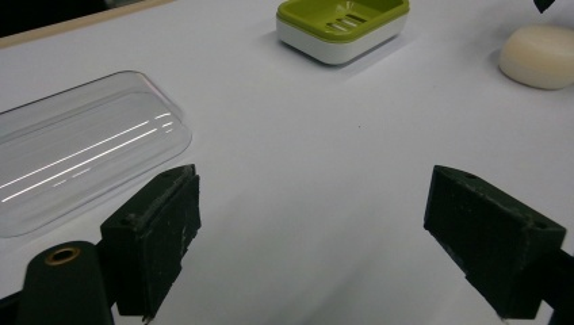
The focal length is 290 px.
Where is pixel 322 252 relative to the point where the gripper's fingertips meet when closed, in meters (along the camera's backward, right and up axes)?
(-0.056, 0.011, -0.044)

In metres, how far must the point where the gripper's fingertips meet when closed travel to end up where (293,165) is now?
0.098

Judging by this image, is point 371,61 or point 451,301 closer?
point 451,301

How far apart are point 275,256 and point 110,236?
0.116m

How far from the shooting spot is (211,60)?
0.982 feet

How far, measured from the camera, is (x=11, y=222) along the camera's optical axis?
0.178 meters

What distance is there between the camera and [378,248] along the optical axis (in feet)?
0.564

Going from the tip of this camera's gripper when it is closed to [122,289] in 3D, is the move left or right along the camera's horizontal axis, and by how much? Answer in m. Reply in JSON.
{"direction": "left", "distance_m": 0.046}

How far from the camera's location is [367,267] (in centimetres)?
16.5

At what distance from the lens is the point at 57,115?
233 mm

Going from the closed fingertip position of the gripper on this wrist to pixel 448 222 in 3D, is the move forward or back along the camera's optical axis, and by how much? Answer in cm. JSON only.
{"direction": "back", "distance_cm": 2.7}

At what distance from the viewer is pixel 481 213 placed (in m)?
0.075

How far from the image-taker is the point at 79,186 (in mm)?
196

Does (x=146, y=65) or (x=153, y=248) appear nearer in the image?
(x=153, y=248)

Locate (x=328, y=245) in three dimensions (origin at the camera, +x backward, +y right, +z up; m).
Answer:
(-0.173, 0.024, -0.049)

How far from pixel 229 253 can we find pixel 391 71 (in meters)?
0.234

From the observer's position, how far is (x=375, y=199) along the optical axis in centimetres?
19.4

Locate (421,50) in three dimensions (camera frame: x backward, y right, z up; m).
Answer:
(-0.318, 0.146, 0.122)

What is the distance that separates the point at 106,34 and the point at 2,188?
215mm

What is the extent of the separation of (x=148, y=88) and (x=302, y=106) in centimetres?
13.3

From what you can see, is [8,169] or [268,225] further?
[8,169]

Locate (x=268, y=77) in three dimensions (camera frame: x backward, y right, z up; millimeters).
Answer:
(-281, -18, 81)

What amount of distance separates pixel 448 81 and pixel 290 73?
0.502 feet

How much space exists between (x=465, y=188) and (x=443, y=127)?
18.1cm

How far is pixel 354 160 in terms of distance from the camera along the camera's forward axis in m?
0.216

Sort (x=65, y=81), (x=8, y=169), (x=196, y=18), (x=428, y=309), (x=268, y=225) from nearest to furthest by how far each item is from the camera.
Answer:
(x=428, y=309) → (x=268, y=225) → (x=8, y=169) → (x=65, y=81) → (x=196, y=18)

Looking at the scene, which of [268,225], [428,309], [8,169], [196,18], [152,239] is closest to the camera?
[152,239]
